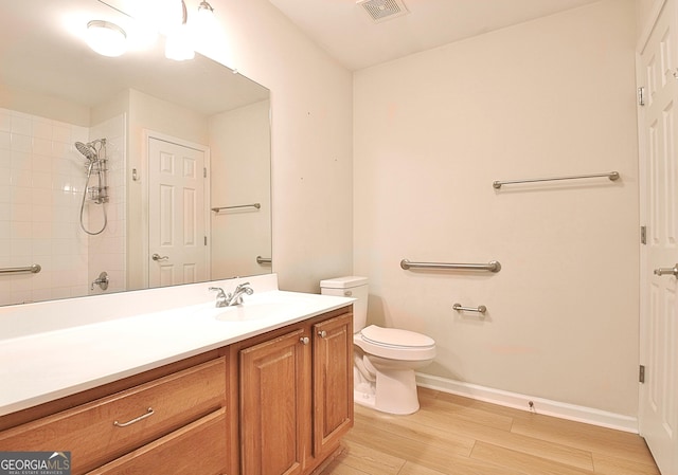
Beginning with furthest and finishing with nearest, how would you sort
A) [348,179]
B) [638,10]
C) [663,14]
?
1. [348,179]
2. [638,10]
3. [663,14]

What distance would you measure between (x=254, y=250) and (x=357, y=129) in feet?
4.88

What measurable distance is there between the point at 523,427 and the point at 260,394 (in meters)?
1.65

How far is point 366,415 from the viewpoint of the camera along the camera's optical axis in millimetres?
2066

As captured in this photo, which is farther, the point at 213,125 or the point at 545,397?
the point at 545,397

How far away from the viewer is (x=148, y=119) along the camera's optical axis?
141 cm

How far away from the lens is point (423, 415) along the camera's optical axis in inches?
81.3

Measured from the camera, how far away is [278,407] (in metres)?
1.22

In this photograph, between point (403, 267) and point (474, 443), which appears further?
point (403, 267)

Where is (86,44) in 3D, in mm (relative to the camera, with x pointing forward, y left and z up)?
(1214, 928, 708)

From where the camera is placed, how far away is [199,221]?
1603 millimetres

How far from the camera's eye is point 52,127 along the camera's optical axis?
3.64 ft

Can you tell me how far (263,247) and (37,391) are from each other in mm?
1299

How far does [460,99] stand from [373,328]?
1.73m

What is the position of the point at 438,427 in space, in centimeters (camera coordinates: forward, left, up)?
(192, -58, -111)

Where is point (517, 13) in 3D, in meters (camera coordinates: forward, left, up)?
(2.06, -1.11, 1.40)

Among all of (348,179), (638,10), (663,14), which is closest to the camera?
(663,14)

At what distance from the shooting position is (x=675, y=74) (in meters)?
1.30

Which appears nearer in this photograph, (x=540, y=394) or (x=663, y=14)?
(x=663, y=14)

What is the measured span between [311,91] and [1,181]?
177cm

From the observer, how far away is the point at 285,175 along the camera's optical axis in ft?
6.79

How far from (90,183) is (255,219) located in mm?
806

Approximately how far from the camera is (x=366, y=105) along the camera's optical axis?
2.74 m
